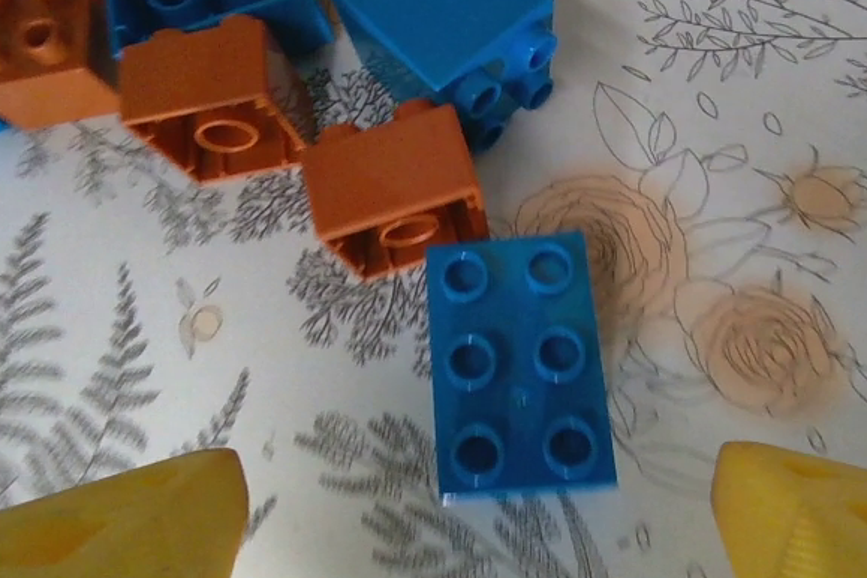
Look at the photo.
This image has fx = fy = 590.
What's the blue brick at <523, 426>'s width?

My estimate is 3.1 cm.

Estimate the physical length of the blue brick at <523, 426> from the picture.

It's 4.6 cm long.

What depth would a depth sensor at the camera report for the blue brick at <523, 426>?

10.4 cm.

